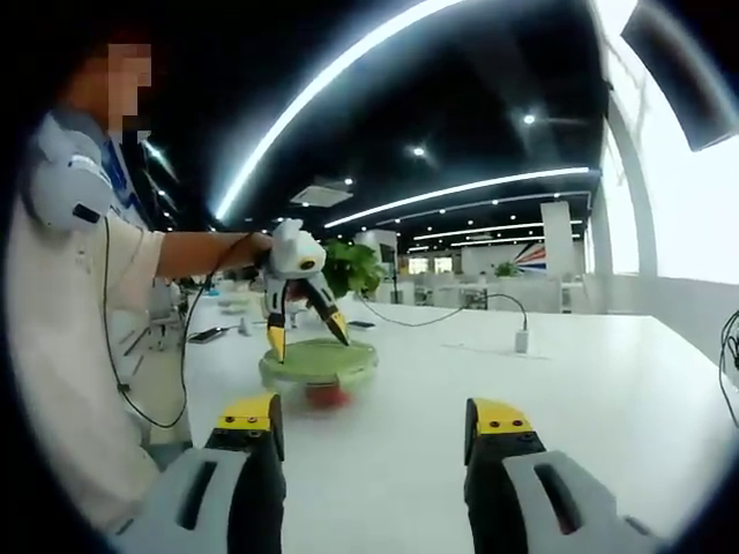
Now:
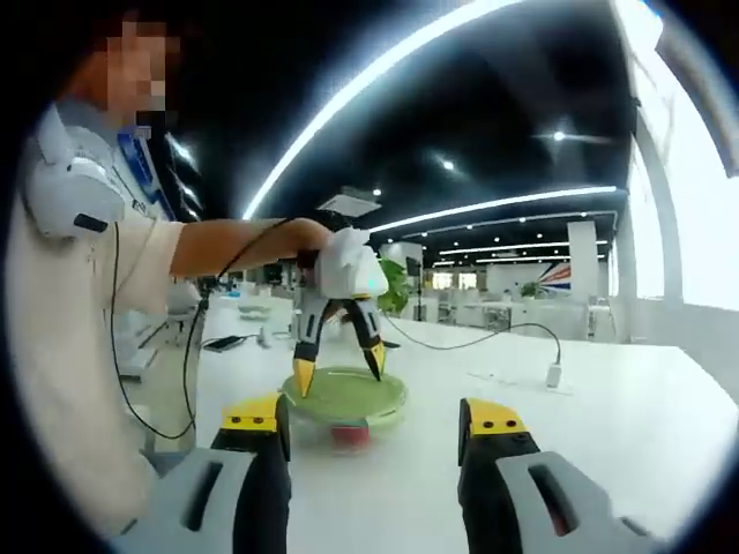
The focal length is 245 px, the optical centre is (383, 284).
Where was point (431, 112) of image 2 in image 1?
[400, 100]
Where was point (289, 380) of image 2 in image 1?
[268, 353]
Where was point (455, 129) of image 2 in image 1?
[425, 116]
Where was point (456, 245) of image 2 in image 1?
[430, 230]
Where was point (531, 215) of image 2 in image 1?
[504, 197]
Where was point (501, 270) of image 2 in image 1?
[476, 253]
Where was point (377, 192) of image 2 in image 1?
[348, 181]
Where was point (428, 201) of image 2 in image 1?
[400, 188]
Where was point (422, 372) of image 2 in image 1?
[395, 345]
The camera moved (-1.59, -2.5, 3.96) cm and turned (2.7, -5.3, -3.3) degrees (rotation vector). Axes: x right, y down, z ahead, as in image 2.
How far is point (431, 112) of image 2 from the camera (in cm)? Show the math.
Same point in image 1: (400, 100)
Lens distortion: too large to triangulate
Depth ≈ 215.0 cm
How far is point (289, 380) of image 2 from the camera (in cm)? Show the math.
Same point in image 1: (268, 353)
Lens distortion: too large to triangulate
Depth ≈ 30.7 cm
